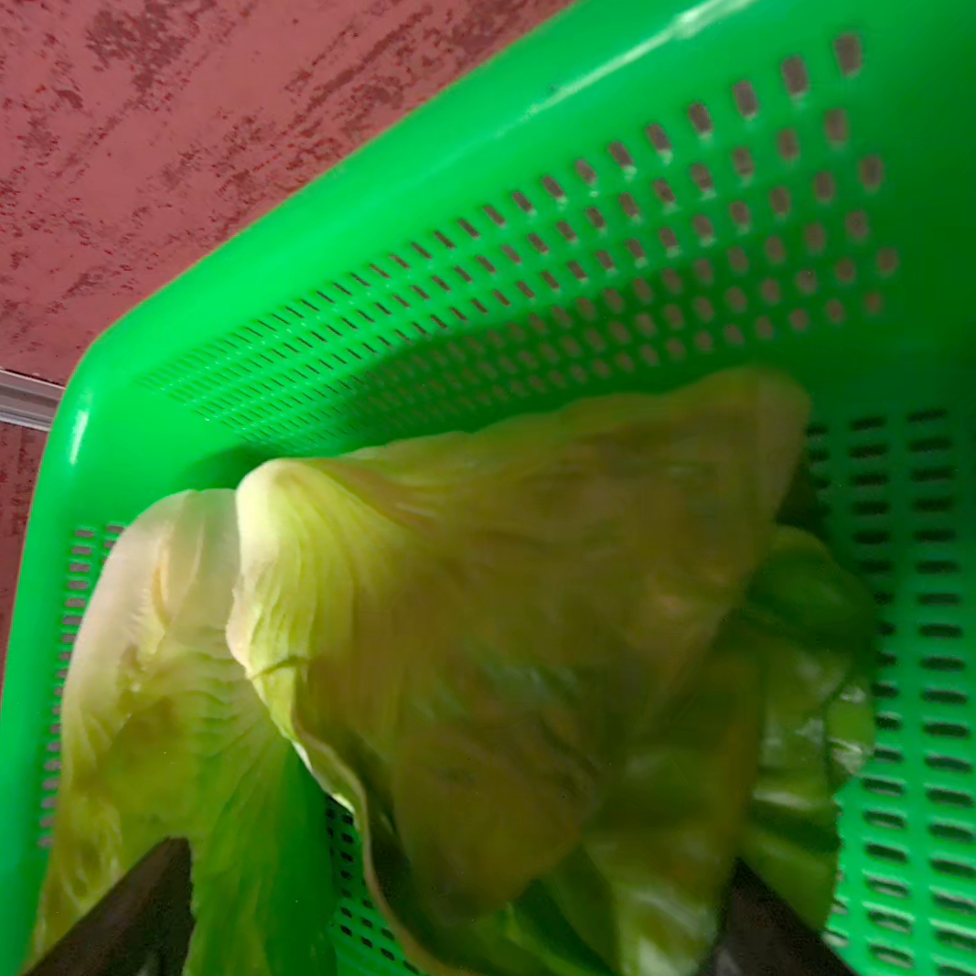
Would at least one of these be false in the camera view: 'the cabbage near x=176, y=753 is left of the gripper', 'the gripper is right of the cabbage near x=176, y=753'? No.
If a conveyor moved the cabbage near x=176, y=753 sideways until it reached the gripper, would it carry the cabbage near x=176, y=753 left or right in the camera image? Right.
